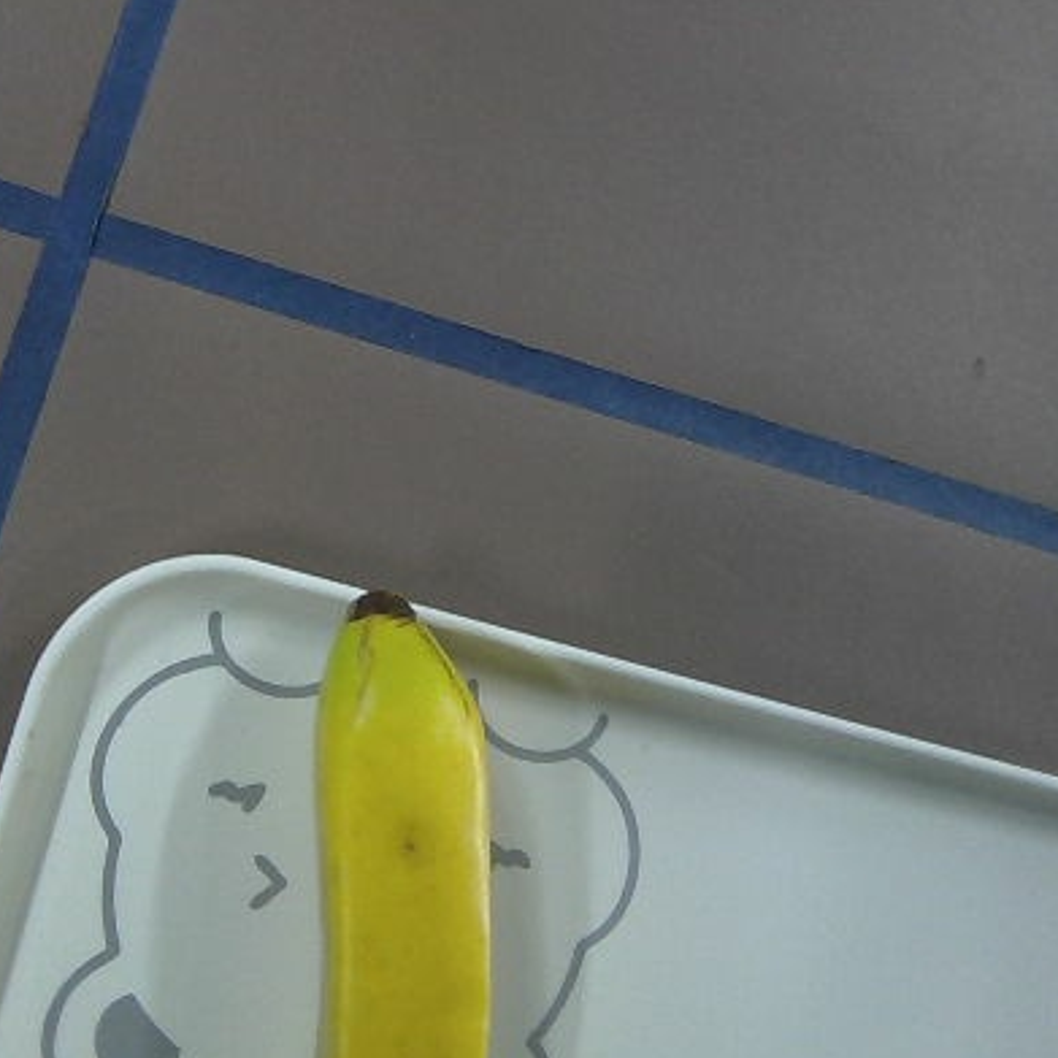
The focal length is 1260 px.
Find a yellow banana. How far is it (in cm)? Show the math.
Location: (401, 786)
Edge pixels: (320, 830), (488, 830)
Size in the image = 488 − 320 = 168 px
Real size ≈ 3.0 cm
Distance = focal length × real size ÷ size in the image = 1260 × 3.0 ÷ 168 = 22.5 cm
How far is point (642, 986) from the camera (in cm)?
26.1
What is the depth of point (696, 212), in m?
0.29
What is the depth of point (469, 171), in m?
0.28
